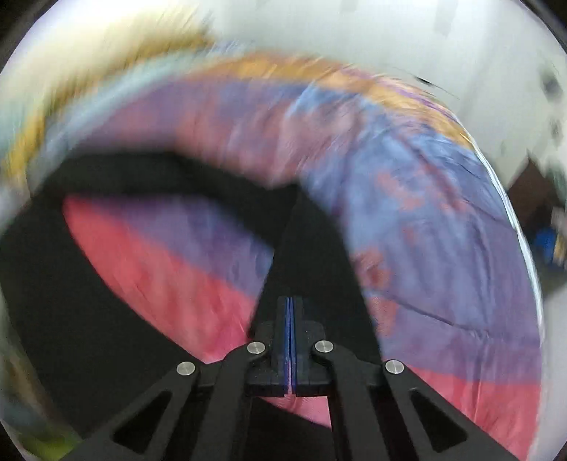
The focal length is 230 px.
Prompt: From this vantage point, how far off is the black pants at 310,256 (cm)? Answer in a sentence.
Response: It's roughly 23.7 centimetres from the lens.

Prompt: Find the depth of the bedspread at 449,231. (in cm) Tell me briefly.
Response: Looks like 26.7 centimetres.

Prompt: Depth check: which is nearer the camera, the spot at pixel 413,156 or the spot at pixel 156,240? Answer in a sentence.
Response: The nearer one is the spot at pixel 156,240.

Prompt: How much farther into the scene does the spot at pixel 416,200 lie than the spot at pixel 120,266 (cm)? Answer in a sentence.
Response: I'd say 8.3 centimetres.

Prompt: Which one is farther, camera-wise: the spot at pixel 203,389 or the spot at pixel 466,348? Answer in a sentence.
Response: My answer is the spot at pixel 466,348.

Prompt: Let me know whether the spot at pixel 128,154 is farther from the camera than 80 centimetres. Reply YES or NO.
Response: NO.

